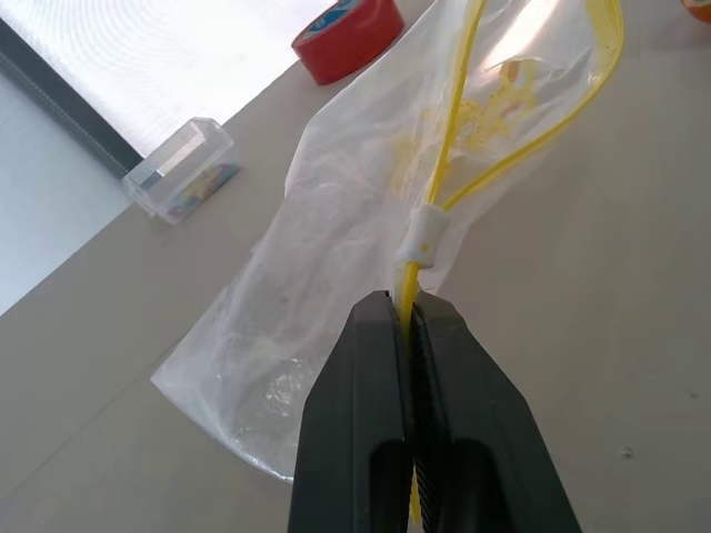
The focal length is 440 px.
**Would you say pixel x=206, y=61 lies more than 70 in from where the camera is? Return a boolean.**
false

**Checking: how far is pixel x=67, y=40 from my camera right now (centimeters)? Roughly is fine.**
72 cm

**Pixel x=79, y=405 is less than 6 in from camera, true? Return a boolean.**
false

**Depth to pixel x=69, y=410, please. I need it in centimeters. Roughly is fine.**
29 cm

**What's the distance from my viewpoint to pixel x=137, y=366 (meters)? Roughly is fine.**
0.28 m

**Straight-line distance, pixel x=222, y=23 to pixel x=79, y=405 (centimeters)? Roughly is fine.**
74 cm

